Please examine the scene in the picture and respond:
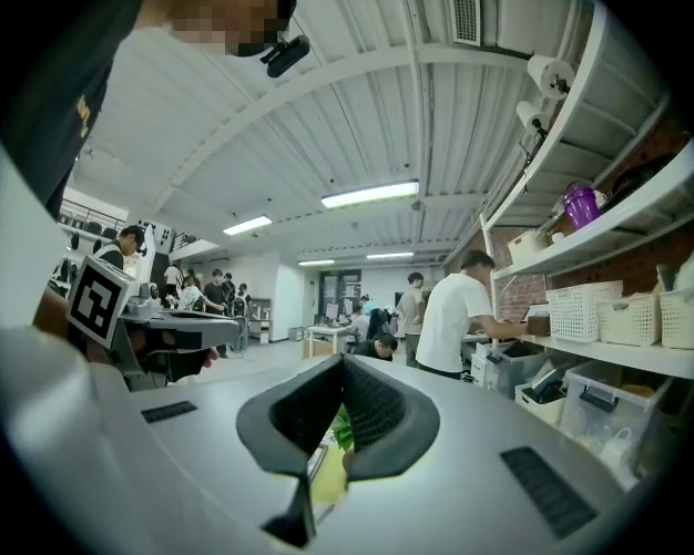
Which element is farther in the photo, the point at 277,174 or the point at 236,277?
the point at 236,277

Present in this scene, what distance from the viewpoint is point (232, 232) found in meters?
2.86

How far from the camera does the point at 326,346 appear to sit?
300.0 cm

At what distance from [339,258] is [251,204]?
2.97 metres

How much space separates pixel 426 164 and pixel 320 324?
133.55 inches

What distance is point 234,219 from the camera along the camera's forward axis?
10.159ft

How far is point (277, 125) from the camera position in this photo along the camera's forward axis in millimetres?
1260

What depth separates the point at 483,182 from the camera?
1833 millimetres

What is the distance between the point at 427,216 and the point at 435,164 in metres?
1.38

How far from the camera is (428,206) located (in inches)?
99.50

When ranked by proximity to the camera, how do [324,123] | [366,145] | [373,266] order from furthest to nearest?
1. [373,266]
2. [366,145]
3. [324,123]

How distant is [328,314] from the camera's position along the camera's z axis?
3.66 m

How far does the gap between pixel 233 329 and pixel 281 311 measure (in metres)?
5.11

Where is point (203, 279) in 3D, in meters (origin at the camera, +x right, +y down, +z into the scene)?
(-5.408, 0.111, 5.131)

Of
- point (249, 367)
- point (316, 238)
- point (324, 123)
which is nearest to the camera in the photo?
point (324, 123)

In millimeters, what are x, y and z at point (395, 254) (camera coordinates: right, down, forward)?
(1261, -607, 4230)

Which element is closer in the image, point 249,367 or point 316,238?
point 249,367

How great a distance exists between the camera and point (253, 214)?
2.96 metres

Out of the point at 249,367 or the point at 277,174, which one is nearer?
the point at 277,174

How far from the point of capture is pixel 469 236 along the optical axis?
111.54 inches

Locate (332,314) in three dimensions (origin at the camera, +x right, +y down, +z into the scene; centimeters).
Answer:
(-34.0, 83.5, 373.8)

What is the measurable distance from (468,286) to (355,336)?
9.592 feet

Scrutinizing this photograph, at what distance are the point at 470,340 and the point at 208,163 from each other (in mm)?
4347
